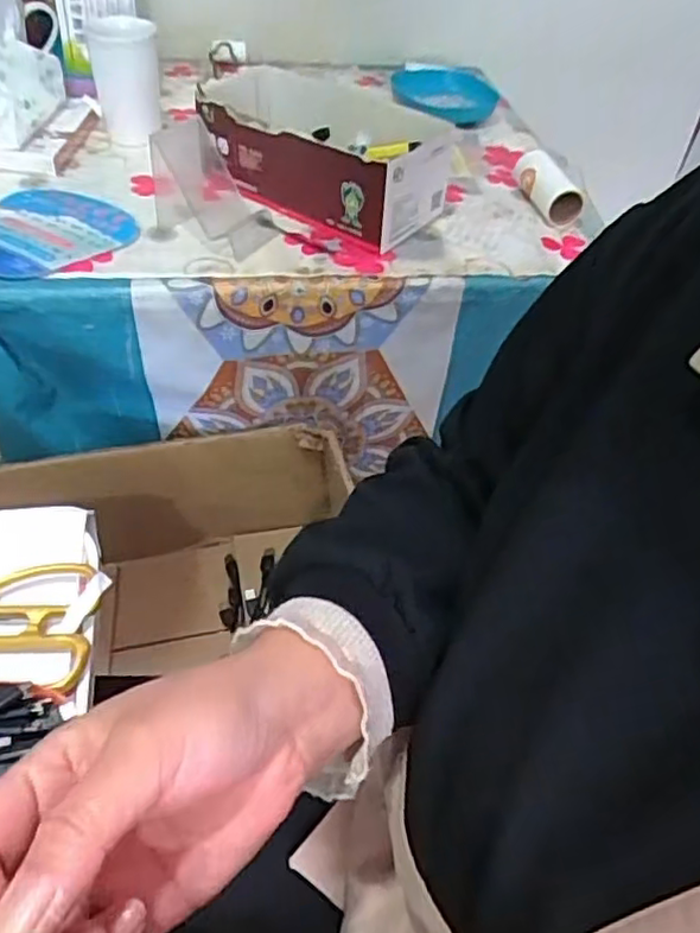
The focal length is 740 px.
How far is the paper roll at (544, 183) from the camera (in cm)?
85.1
